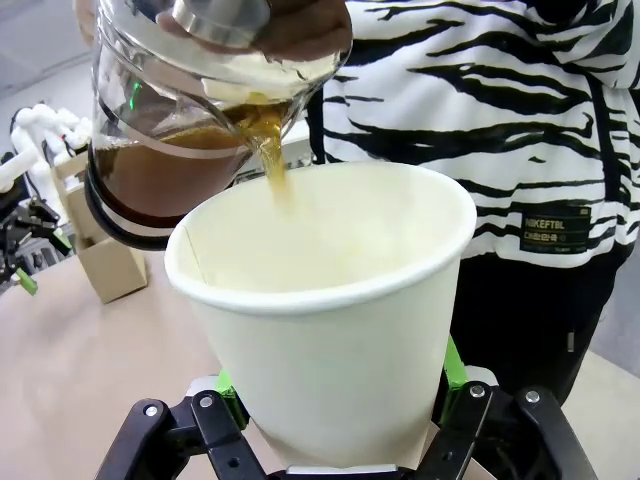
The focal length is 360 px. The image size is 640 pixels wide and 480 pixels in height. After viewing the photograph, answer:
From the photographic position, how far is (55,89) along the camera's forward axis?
456.0 centimetres

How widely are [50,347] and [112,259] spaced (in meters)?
0.167

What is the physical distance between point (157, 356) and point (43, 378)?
18.2 centimetres

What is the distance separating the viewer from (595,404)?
920 mm

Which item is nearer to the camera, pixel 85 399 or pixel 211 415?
pixel 211 415

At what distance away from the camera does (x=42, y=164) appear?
1.671 metres

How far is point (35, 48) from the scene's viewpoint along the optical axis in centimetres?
302.8

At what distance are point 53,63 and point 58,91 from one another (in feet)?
1.931

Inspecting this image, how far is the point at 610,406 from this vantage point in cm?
88.6

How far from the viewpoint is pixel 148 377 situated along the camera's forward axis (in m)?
0.335

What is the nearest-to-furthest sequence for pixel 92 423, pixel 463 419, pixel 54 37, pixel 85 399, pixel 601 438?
pixel 463 419 < pixel 92 423 < pixel 85 399 < pixel 601 438 < pixel 54 37

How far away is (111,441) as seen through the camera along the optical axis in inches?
10.23

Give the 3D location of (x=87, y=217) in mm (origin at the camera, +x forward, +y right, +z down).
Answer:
(522, -388, -52)

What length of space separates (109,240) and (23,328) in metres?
0.260

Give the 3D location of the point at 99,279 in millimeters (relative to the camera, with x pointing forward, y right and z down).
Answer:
(482, -334, 47)

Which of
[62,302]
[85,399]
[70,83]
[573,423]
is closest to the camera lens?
[85,399]

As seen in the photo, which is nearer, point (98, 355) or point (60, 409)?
point (60, 409)

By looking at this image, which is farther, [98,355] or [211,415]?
[98,355]

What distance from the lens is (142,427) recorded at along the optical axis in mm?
84

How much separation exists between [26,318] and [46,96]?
6.304 metres

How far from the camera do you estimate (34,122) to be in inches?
61.00

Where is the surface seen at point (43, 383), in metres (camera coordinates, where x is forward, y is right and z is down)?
(0.342, -0.349, 0.170)

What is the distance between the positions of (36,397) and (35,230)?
23.7 cm
